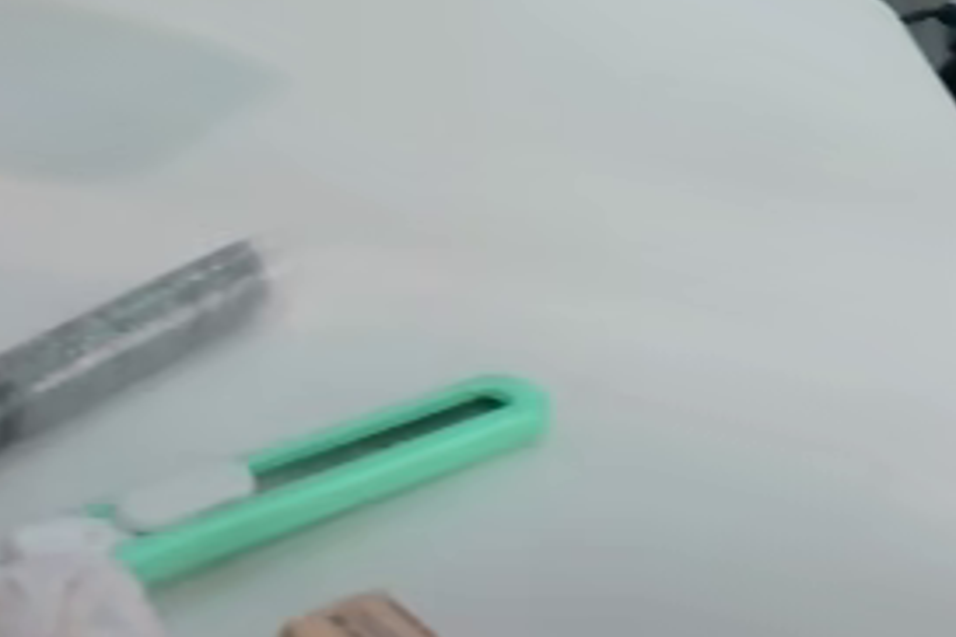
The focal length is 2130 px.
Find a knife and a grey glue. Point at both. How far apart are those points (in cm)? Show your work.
Knife: pixel (334, 481), depth ≈ 35.8 cm
Grey glue: pixel (57, 376), depth ≈ 37.2 cm
Offset across the image ≈ 5.0 cm
Depth offset = 37.2 − 35.8 = 1.4 cm
Total distance = √(offset across the image² + depth offset²) = √(5.0² + 1.4²) = 5.2 cm
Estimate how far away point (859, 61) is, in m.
0.64
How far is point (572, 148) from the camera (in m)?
0.54
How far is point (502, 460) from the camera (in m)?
0.39
